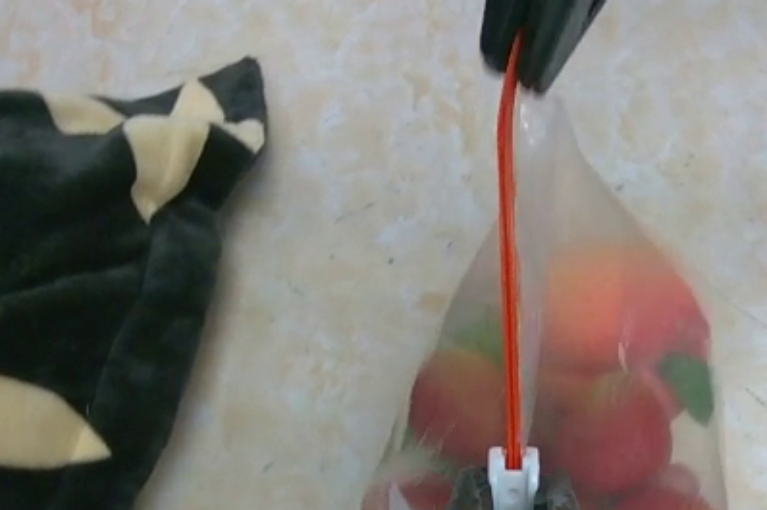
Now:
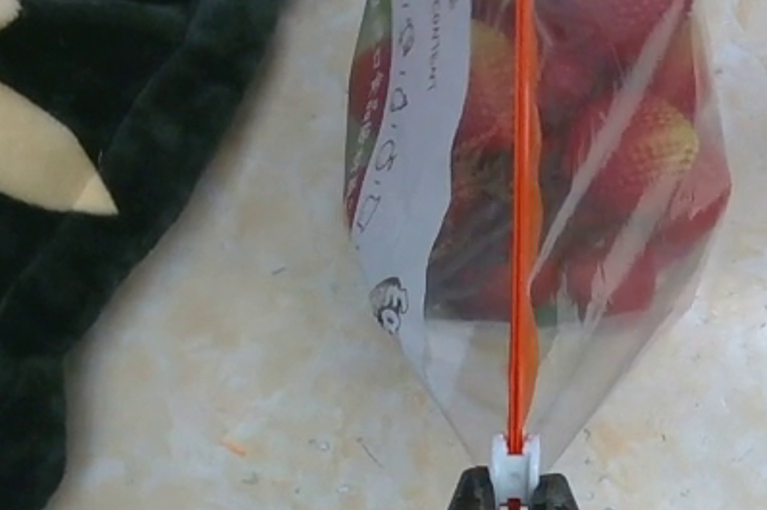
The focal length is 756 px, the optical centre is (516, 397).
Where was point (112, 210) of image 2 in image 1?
[106, 453]
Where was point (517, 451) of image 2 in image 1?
moved
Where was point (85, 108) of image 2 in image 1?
[66, 372]
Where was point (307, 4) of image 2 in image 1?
[247, 225]
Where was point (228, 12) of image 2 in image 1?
[176, 256]
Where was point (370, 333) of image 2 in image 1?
[363, 502]
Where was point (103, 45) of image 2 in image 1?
[71, 316]
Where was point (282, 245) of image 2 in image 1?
[267, 441]
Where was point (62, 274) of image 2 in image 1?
out of view
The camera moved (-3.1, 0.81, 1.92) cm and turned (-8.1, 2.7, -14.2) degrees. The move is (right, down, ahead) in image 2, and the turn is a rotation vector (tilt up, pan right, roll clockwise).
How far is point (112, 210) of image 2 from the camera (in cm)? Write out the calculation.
In image 1: (106, 453)
Lens distortion: small
Corrected for the turn = (106, 453) rotated by (8.1, -2.7, 14.2) degrees = (67, 236)
Shift in x = 67 − 112 = -45 px
Pixels from centre = 67 − 516 = -449 px
Depth = (focal length × move right − pixels from centre × move ahead) / shift = (756 × (-3.1) − (-449) × 1.92) / (-45) = (-2343.6 − (-862.08)) / (-45) = -1481.52 / (-45) = 32.9 cm
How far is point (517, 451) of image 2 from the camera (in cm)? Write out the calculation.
In image 1: it moved, so can't triangulate
Estimated depth ≈ 13.7 cm
